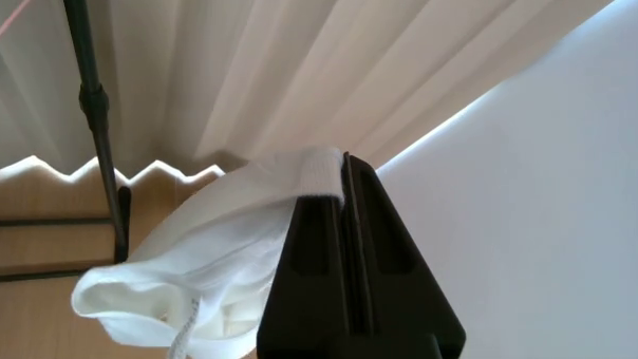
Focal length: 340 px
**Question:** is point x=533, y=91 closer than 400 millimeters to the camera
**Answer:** no

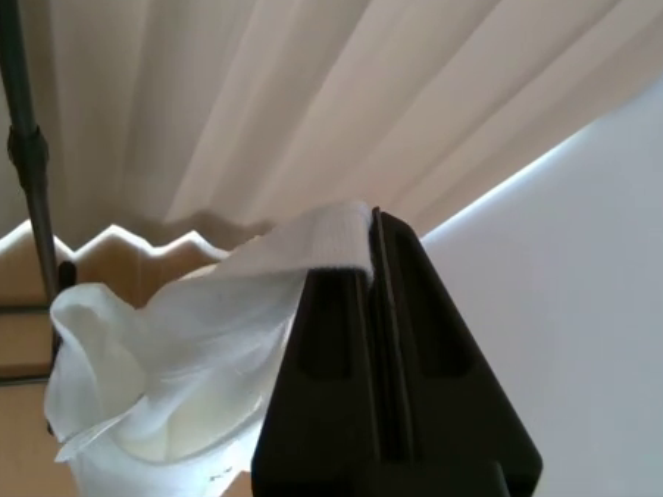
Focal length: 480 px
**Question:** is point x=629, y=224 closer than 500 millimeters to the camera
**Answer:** no

